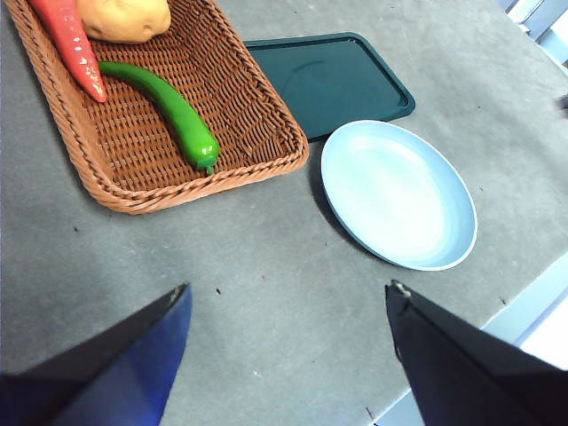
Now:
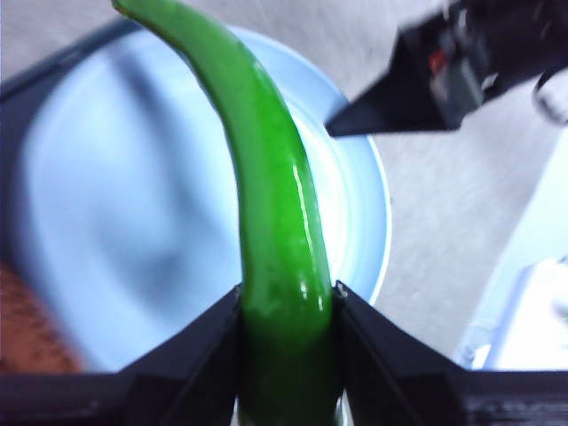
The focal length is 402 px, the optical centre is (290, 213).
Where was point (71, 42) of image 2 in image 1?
[305, 36]
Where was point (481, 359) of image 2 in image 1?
[536, 312]
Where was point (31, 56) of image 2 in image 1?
[283, 35]
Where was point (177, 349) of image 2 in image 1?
on the gripper
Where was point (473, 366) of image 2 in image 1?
[529, 312]
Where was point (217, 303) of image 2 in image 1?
on the gripper
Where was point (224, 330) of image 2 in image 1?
on the gripper
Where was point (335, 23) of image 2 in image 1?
[456, 85]
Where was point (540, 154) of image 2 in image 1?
out of view
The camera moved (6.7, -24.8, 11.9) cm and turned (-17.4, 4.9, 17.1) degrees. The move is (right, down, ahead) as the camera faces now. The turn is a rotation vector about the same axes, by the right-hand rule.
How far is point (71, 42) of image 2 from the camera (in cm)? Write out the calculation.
In image 1: (305, 36)
Lens distortion: small
With the camera's turn undone = (305, 36) rotated by (17.4, -4.9, -17.1) degrees = (185, -128)
Shift in y = -128 − 42 = -170 px
Pixels from centre = -128 − 213 = -341 px
Depth = (focal length × move down − pixels from centre × move ahead) ÷ shift = (402 × (-24.8) − (-341) × 11.9) ÷ (-170) = (-9969.6 − (-4057.9)) ÷ (-170) = -5911.7 ÷ (-170) = 34.8 cm
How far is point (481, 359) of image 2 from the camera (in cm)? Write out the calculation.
In image 1: (536, 312)
Lens distortion: small
With the camera's turn undone = (536, 312) rotated by (17.4, -4.9, -17.1) degrees = (490, 120)
Shift in y = 120 − 359 = -239 px
Pixels from centre = 120 − 213 = -93 px
Depth = (focal length × move down − pixels from centre × move ahead) ÷ shift = (402 × (-24.8) − (-93) × 11.9) ÷ (-239) = (-9969.6 − (-1106.7)) ÷ (-239) = -8862.9 ÷ (-239) = 37.1 cm
